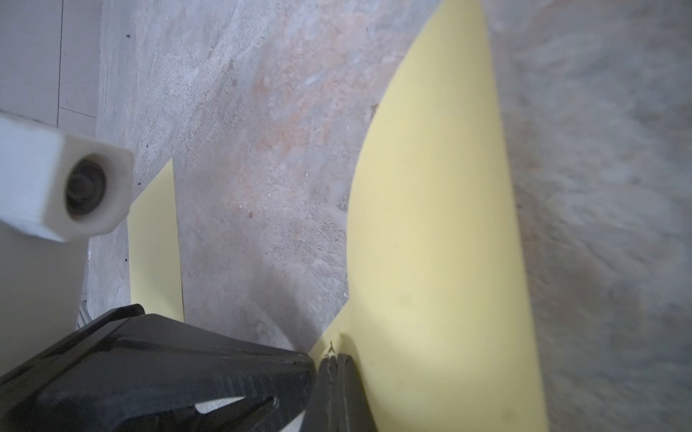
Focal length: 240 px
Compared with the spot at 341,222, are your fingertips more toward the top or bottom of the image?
bottom
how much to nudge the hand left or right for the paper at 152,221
7.4 in to the left
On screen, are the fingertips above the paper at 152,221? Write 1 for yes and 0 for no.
0
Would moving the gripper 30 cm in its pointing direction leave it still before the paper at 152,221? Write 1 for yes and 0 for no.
0
